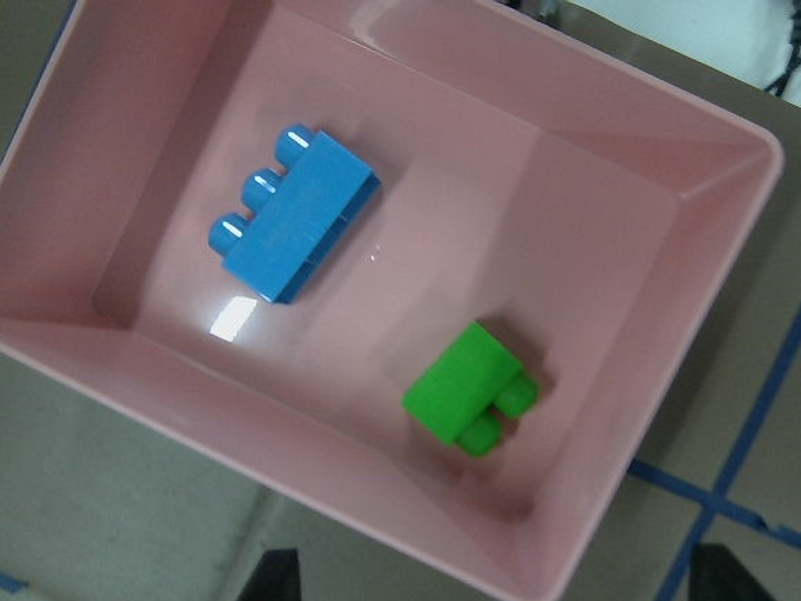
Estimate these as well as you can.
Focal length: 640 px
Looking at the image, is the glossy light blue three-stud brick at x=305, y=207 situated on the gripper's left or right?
left
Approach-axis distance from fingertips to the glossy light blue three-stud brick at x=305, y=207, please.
20.8 cm
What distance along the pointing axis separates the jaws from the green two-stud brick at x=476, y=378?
20.1 cm
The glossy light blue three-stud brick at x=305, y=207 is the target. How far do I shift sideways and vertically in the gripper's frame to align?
left: 8.9 cm and up: 10.4 cm
